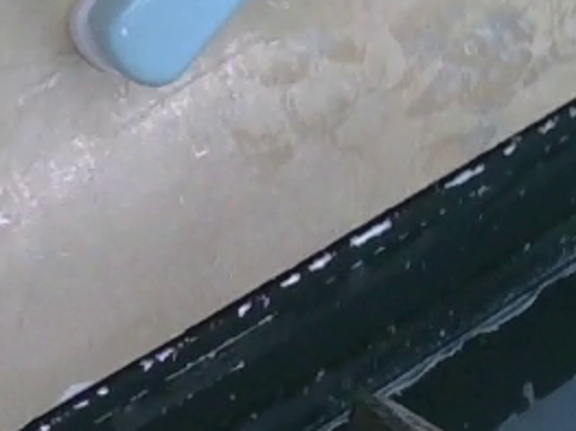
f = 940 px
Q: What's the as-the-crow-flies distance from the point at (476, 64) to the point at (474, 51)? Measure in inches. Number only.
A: 0.2
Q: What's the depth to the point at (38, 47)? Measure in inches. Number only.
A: 11.0
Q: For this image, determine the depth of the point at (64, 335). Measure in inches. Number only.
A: 12.0
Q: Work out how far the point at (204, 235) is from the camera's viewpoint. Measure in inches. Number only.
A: 12.8
